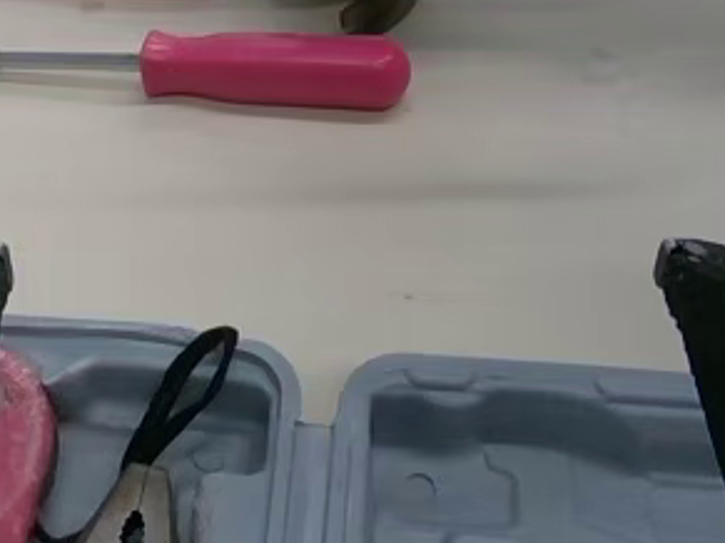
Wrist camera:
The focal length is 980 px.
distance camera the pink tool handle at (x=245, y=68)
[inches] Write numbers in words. Twelve inches.
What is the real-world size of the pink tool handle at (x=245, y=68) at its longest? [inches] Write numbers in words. Three inches.
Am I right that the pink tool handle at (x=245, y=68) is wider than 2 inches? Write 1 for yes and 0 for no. 0
